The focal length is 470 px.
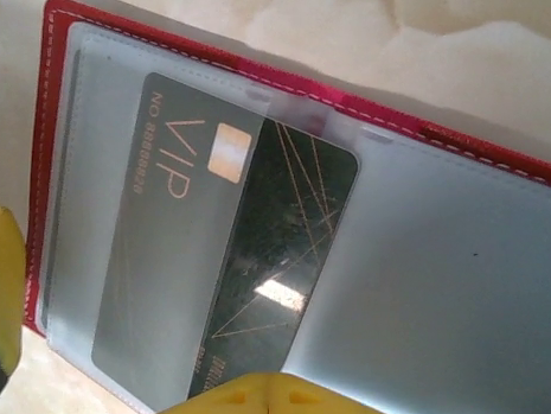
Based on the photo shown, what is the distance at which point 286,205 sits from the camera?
105mm

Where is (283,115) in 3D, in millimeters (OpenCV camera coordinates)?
(2, -20, 102)

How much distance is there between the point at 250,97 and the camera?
0.104m

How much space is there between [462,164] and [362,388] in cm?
5.4

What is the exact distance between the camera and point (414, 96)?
9.1 cm

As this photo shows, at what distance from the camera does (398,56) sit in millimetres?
91

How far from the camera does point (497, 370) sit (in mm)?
91

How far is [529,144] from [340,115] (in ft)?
0.116

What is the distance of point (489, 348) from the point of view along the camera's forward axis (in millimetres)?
91

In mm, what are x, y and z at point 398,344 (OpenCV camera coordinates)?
(26, 29, 99)

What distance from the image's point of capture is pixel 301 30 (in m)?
0.099

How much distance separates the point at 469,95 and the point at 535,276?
1.40 inches

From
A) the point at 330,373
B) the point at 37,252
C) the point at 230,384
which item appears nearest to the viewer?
the point at 230,384

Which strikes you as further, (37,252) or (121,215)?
(37,252)

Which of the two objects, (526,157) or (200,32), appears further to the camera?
(200,32)

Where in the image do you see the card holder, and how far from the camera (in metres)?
(385, 109), 0.093 metres

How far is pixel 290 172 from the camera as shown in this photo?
0.103m
